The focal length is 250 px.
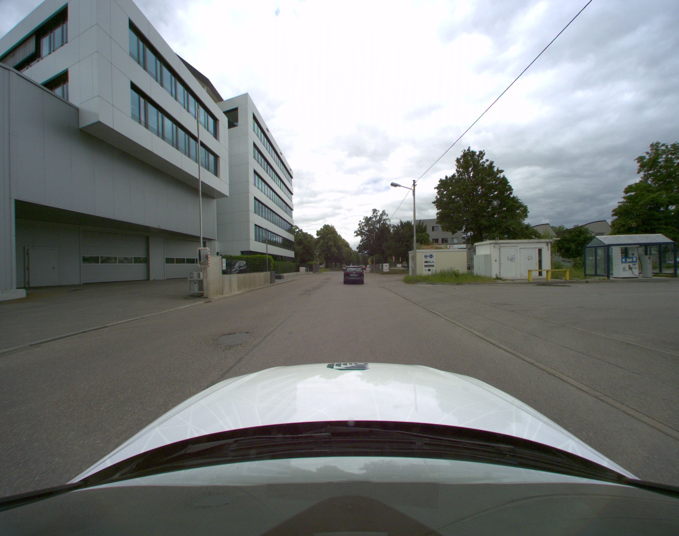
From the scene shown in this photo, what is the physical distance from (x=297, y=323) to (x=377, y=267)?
4211cm

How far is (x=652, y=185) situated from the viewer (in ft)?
97.9

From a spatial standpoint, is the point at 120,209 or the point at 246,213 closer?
the point at 120,209

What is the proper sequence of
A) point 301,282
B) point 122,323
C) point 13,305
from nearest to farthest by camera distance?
point 122,323, point 13,305, point 301,282

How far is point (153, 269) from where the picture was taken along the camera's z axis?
67.5 feet

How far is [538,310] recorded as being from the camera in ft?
26.1

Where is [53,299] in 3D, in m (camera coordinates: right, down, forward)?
(-11.86, 1.31, 10.36)

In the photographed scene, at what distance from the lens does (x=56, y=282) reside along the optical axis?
50.5ft

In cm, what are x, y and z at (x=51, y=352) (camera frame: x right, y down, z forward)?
(-538, 156, 467)

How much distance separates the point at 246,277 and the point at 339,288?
21.1 feet

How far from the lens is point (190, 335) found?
574 cm

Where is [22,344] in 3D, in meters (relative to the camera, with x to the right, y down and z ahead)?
(-6.39, 1.52, 5.04)

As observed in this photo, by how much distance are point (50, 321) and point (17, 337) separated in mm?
1664

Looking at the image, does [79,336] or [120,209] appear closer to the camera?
[79,336]

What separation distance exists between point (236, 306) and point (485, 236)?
2788 cm

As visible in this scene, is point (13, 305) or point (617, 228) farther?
point (617, 228)

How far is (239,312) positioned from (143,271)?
17.0 m

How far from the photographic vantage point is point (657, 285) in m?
14.6

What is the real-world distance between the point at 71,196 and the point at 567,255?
4284 cm

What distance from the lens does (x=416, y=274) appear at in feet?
68.6

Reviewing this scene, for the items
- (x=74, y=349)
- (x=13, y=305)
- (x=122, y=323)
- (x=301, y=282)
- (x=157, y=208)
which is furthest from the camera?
(x=301, y=282)

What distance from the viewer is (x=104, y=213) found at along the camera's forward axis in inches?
558

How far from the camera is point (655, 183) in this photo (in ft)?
106
